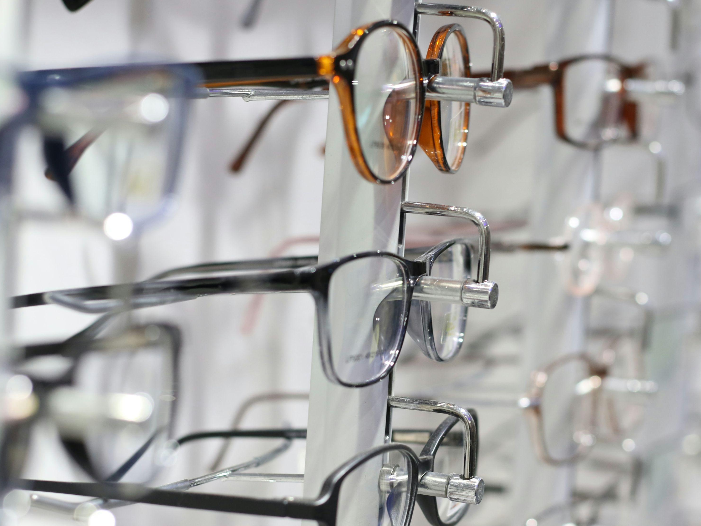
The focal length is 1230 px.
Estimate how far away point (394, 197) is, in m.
0.393
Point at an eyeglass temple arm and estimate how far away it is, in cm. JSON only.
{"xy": [179, 498], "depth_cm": 34.9}
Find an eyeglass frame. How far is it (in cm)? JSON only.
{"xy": [259, 505], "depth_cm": 34.5}
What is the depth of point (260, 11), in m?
0.514
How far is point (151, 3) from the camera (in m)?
0.460
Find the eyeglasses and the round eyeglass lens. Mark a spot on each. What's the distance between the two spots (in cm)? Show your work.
Eyeglasses: pixel (330, 289), depth ≈ 35.9 cm
Round eyeglass lens: pixel (387, 101), depth ≈ 37.1 cm
Difference across the image ≈ 5.9 cm
Depth difference = 37.1 − 35.9 = 1.2 cm
Distance = √(difference across the image² + depth difference²) = √(5.9² + 1.2²) = 6.0 cm
